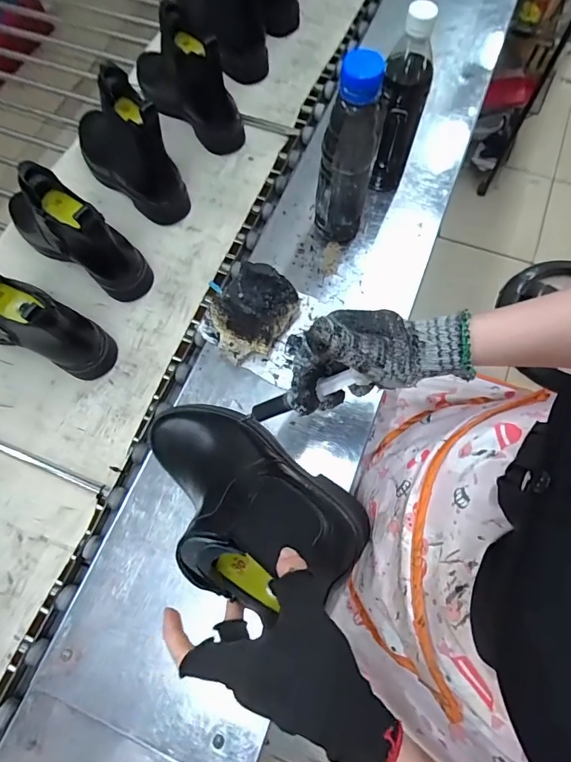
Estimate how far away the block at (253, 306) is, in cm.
49.0
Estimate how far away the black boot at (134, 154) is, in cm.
59.7
